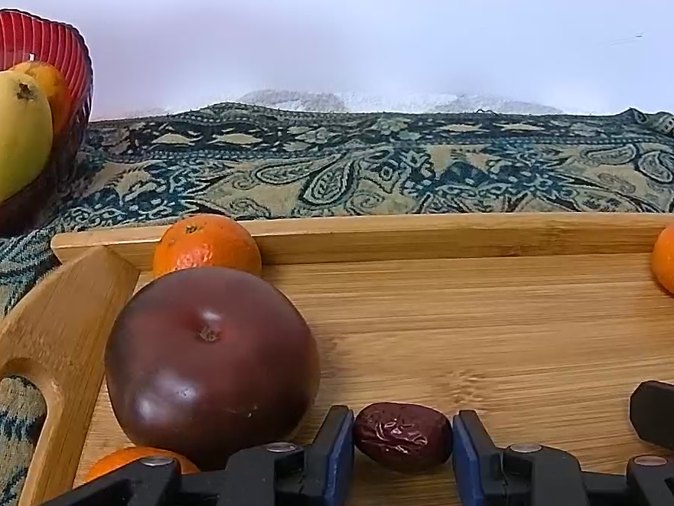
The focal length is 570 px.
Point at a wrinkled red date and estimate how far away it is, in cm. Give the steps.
Position in the image: (402, 436)
Edges: (400, 470), (405, 404)
Span in the image = sqrt((405 - 400)**2 + (470 - 404)**2) = 66 px
True span ~ 1.8 cm
Distance from the camera = focal length * true span / span in the image = 570 * 1.8 / 66 = 15.5 cm
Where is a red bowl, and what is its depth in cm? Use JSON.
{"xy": [2, 39], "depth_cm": 31.9}
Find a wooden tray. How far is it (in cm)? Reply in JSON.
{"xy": [533, 322], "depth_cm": 21.8}
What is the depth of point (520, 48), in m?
0.487
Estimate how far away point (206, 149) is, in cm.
36.2
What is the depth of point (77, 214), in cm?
29.0
